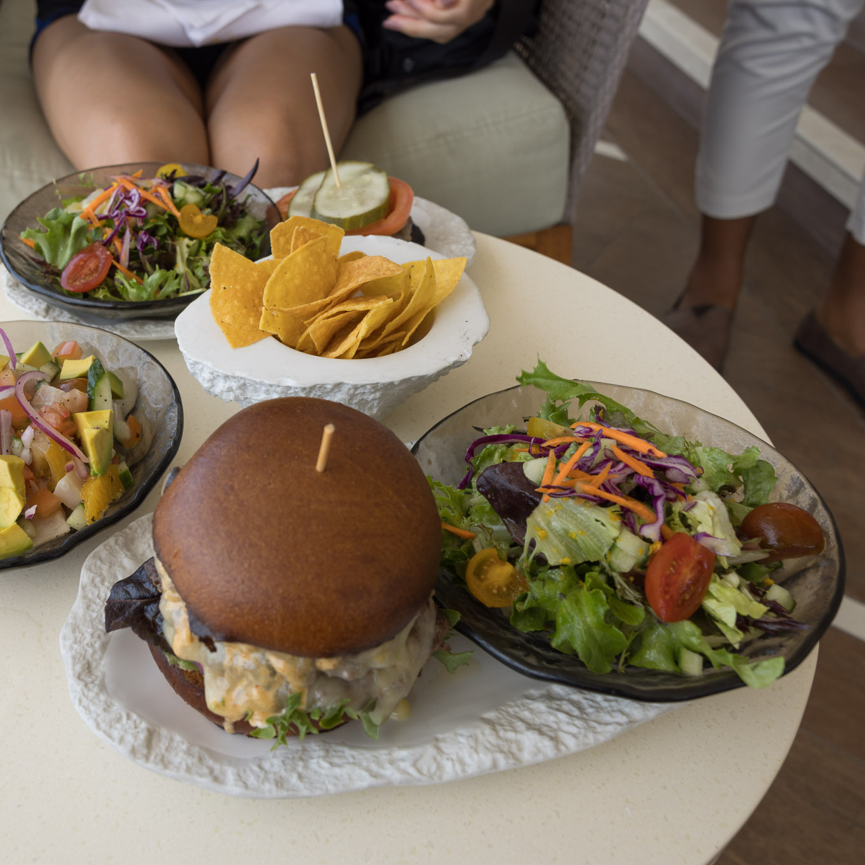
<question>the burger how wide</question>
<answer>11.9 centimetres</answer>
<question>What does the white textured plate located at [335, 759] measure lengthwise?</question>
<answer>25.7 centimetres</answer>
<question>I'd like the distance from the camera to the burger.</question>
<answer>37.0 centimetres</answer>
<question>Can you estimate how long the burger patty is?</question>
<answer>9.8 centimetres</answer>
